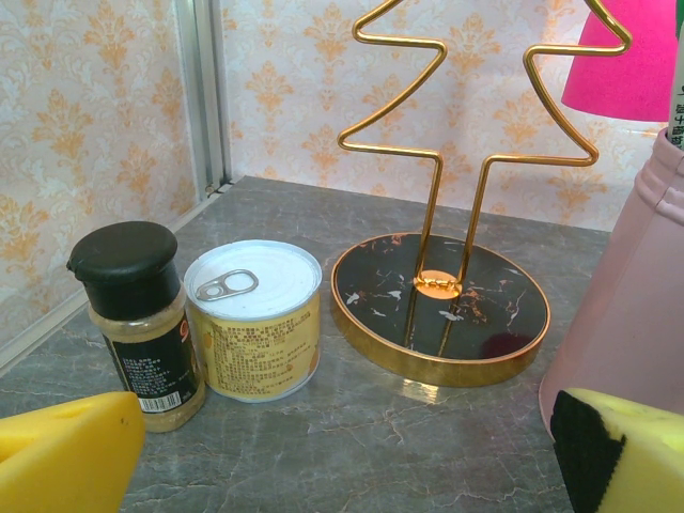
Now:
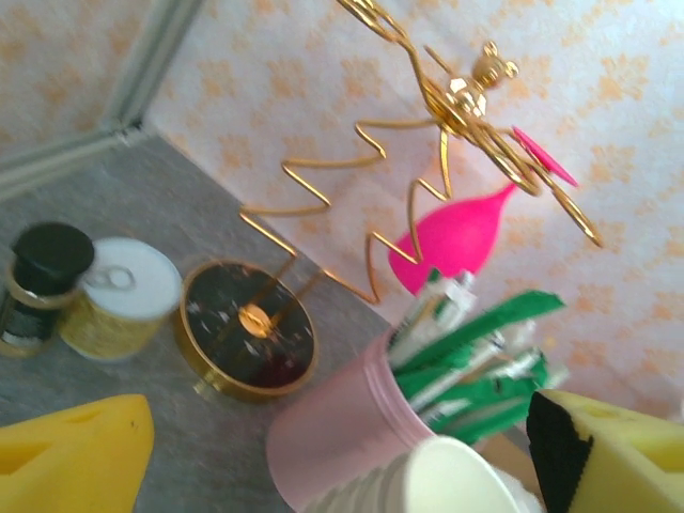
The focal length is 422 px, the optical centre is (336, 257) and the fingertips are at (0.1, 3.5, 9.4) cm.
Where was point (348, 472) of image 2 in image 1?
out of view
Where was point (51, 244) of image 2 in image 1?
[110, 242]
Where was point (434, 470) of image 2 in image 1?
out of view
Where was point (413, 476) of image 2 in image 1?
out of view
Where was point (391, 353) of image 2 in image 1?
out of view
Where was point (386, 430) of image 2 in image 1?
out of view
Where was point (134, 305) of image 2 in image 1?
[266, 303]
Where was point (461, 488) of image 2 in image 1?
out of view
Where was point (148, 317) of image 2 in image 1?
[291, 310]
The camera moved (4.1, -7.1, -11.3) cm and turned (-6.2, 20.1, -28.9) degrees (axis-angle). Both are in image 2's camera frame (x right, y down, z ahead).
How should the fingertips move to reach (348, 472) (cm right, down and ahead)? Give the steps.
Same point in image 1: out of view, so can't triangulate
Estimated depth ~ 30.9 cm
Right of the camera ~ 0.9 cm
Down from the camera ~ 15.9 cm
Offset = (right, down, depth) - fingertips = (0.9, 15.9, 30.9) - (0.1, 3.5, 9.4) = (0.8, 12.4, 21.5) cm
Would the fingertips close on that exact spot? no
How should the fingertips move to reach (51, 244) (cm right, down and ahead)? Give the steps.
Same point in image 1: (110, 242)
Lens distortion: small
Without the rotation = (110, 242) rotated by (6.2, -20.1, 28.9) degrees = (-74, -4)
Shift in y = -4 - 244 = -248 px
Pixels from centre = -4 - 257 = -261 px
Depth = (focal length * move down - pixels from centre * move ahead) / shift = (422 * (-7.1) - (-261) * (-11.3)) / (-248) = (-2996.2 - 2949.3) / (-248) = -5945.5 / (-248) = 24.0 cm
Right of the camera ~ -16.4 cm
Down from the camera ~ -0.8 cm
Offset = (right, down, depth) - fingertips = (-16.4, -0.8, 24.0) - (0.1, 3.5, 9.4) = (-16.5, -4.3, 14.6) cm
Would the fingertips close on that exact spot? no
